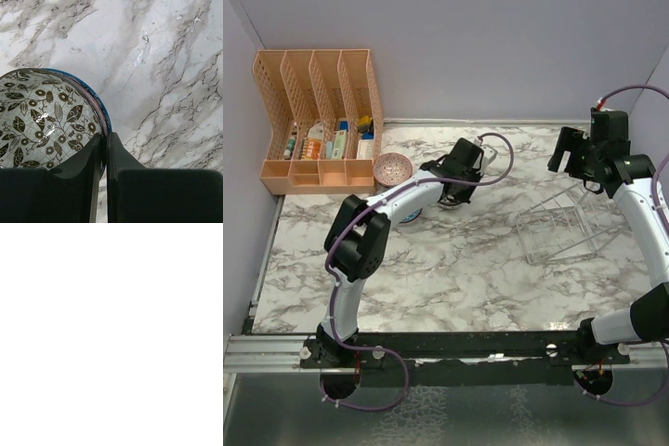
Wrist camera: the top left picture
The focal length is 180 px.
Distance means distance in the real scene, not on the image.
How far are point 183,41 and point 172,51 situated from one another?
0.016m

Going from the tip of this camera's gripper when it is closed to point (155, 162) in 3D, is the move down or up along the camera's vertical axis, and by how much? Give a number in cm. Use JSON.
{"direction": "down", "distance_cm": 4.2}

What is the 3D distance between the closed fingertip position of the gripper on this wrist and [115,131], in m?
0.071

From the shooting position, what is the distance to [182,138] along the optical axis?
8.52 inches

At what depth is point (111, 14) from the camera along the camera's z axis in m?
0.197

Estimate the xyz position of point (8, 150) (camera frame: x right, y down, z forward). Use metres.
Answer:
(-0.100, 0.038, 0.176)

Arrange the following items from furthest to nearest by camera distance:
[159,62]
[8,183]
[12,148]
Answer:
1. [159,62]
2. [12,148]
3. [8,183]

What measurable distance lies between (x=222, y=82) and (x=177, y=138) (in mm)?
82

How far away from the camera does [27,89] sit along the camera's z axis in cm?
17.3

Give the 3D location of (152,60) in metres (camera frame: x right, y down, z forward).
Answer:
(0.046, -0.057, 0.203)

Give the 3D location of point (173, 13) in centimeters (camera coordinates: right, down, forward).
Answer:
(6.7, -10.5, 19.4)

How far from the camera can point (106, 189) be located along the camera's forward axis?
0.046 metres

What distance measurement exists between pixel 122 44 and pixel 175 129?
4.56 inches

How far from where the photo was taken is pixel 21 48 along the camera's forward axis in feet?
0.684

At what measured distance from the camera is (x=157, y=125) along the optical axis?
0.706 feet

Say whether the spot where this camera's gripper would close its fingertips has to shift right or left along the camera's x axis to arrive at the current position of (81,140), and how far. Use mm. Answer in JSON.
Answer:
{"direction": "left", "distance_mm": 26}

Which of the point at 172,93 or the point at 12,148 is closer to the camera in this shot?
the point at 12,148

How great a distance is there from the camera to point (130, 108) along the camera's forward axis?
21.4cm

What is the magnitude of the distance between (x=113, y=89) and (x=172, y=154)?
4.16 inches

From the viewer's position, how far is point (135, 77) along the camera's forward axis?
20.7cm

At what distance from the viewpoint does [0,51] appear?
210 millimetres

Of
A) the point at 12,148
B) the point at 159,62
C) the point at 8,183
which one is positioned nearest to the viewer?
the point at 8,183

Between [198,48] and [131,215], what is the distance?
211 mm

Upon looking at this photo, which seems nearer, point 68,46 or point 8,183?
point 8,183

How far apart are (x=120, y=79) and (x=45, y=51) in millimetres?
91

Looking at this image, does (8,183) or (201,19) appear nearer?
(8,183)

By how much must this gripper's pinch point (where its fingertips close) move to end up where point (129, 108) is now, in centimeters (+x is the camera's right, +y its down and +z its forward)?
(2.5, -2.3, 6.5)
